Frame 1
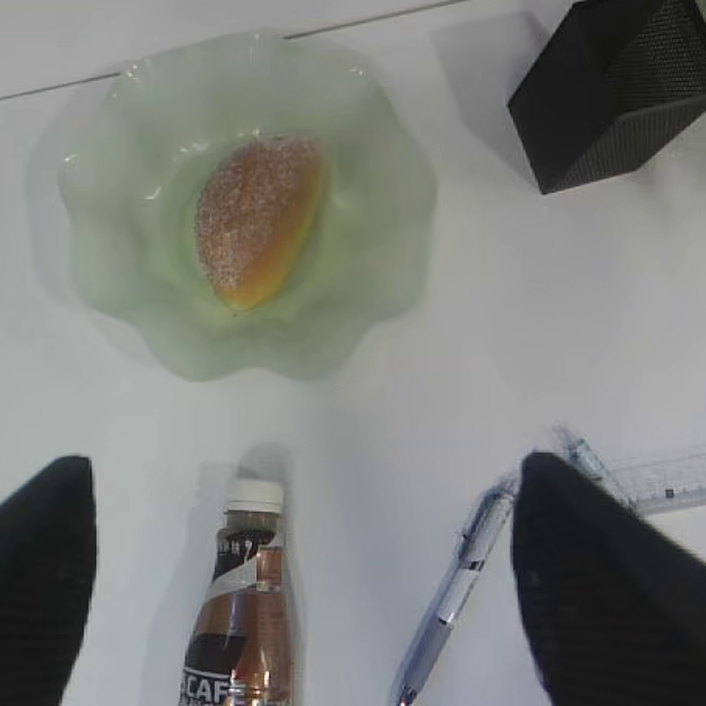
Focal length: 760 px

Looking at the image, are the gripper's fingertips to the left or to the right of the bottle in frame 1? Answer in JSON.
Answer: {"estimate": "right"}
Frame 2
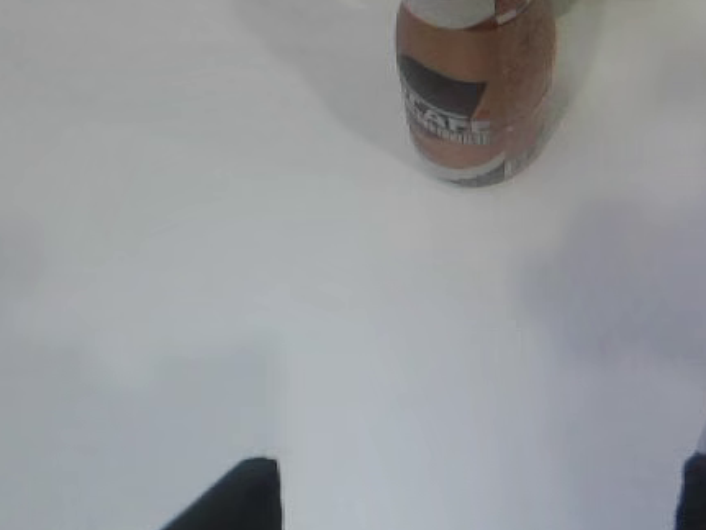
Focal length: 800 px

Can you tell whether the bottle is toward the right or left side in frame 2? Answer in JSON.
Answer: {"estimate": "right"}
